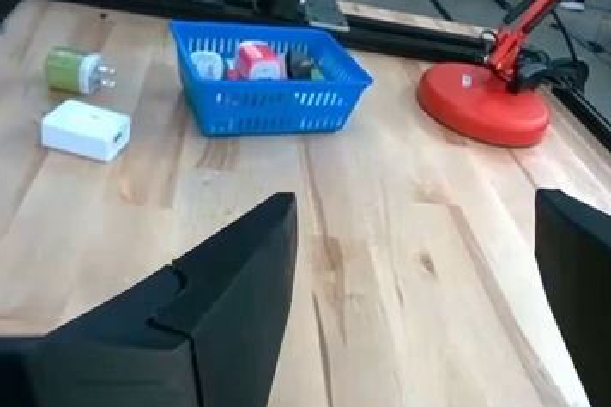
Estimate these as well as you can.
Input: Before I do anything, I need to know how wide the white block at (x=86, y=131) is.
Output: 3.7 cm.
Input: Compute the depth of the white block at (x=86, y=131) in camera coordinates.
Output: 38.1 cm.
